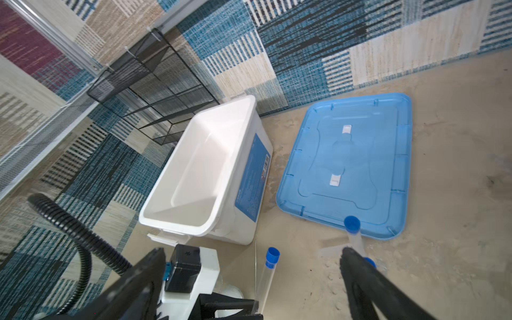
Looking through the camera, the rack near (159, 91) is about 29 in away.
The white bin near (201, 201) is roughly 10 in across.
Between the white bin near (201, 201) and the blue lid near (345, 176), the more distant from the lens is the white bin.
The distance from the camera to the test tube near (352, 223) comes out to 8 in.
